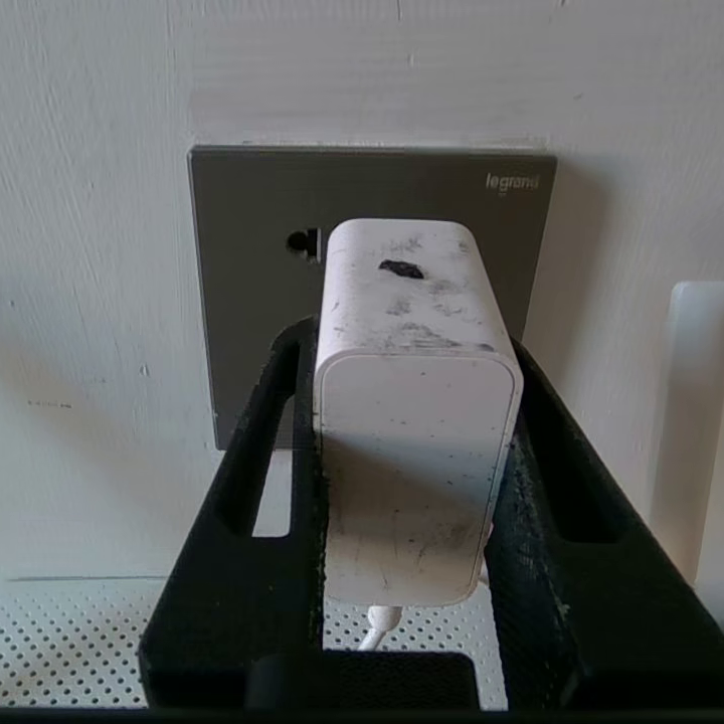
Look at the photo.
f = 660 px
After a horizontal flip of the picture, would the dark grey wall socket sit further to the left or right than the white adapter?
right

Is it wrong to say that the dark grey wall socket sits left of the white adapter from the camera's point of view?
no

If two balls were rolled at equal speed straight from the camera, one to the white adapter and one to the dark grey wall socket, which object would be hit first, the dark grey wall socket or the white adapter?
the white adapter

